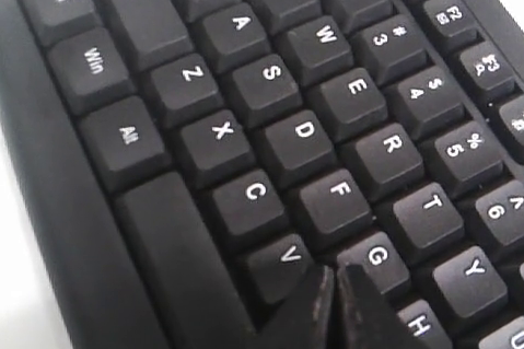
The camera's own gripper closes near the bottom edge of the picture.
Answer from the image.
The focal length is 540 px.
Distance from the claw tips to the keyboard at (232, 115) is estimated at 62 millimetres.
